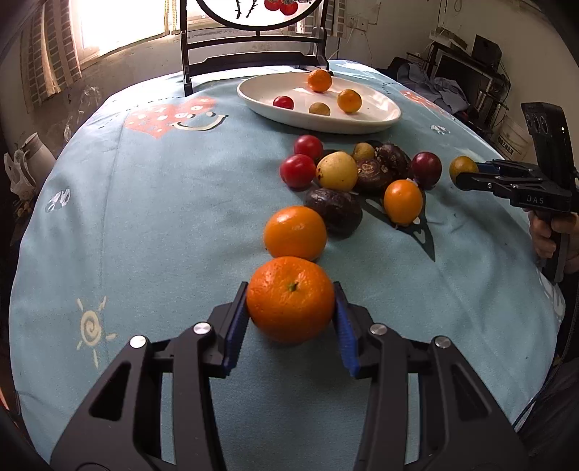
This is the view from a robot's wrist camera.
- Range to the orange mandarin at (290, 301) (cm)? Tell me briefly.
- The orange mandarin at (290, 301) sits about 9.1 cm away.
- How much distance separates the camera from the surface at (119, 307) (cm)? Tell me briefly.
- The depth is 11.2 cm.
- For the log: distance between the orange mandarin at (290, 301) and the surface at (455, 111) (cm)? Tell me briefly.
- I get 123.1 cm.
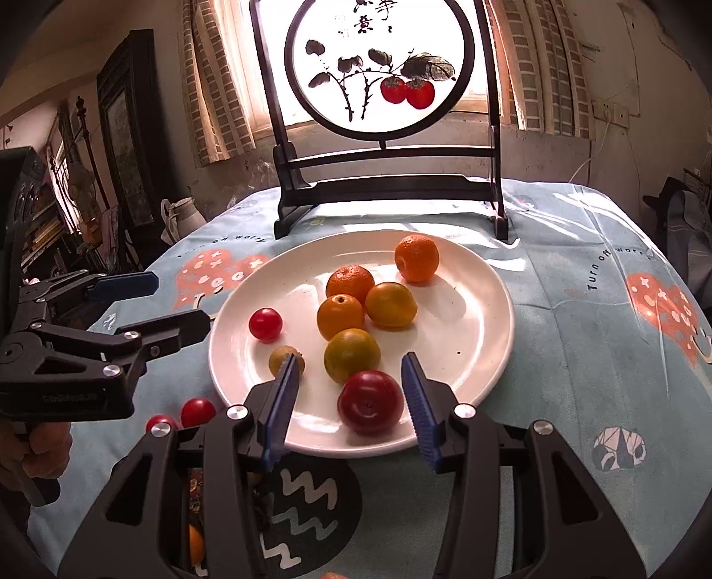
- Range to the plate at (480, 320) (cm)? Tell me briefly.
- The plate at (480, 320) sits about 21.0 cm away.
- How much distance separates the camera from the red plum at (370, 402) (cm)? Tell me briefly.
- The depth is 13.8 cm.
- For the log: distance between the red plum at (370, 402) and the surface at (380, 346) (cm)? Tell me briefly.
- I get 7.9 cm.
